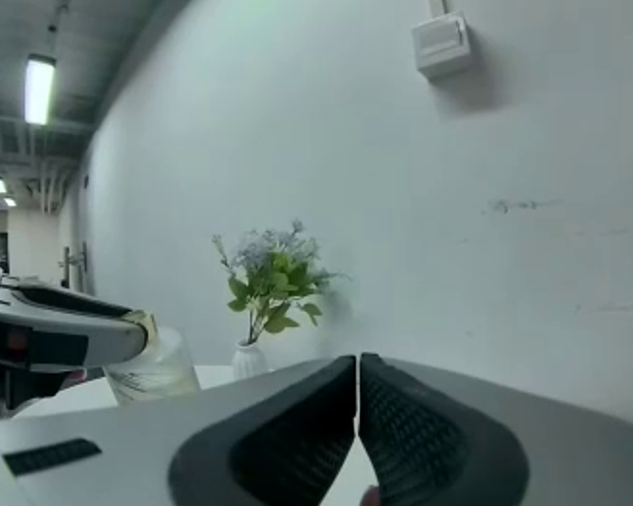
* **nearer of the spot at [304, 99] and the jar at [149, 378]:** The jar at [149, 378]
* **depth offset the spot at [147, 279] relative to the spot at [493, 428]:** 121.2 cm
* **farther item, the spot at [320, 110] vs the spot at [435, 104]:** The spot at [320, 110]
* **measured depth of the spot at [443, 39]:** 32.5 cm
